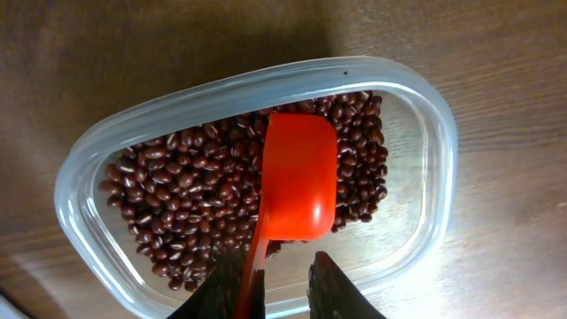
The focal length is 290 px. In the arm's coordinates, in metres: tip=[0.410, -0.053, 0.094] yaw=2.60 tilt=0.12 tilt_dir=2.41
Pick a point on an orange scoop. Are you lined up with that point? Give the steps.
Orange scoop: at (296, 217)
Spot straight below the gripper: (275, 225)
Error right in the picture ≈ 0.008 m
Error up in the picture ≈ 0.005 m
Picture right, in the arm's axes = (cos(yaw), sin(yaw)) = (cos(2.60), sin(2.60)) = (-0.857, 0.516)
Picture up, in the arm's axes = (-sin(yaw), cos(yaw)) = (-0.516, -0.857)
Move = error right * picture right + error up * picture up = 0.008 * (-0.857, 0.516) + 0.005 * (-0.516, -0.857) = (-0.009, 0.000) m
Target = tip + move = (0.410, -0.053) + (-0.009, 0.000) = (0.401, -0.053) m
Length of the move = sqrt((-0.009)^2 + 0.000^2) = 0.009 m
Lined up (within 0.02 m)? 0.009 < 0.02, so yes
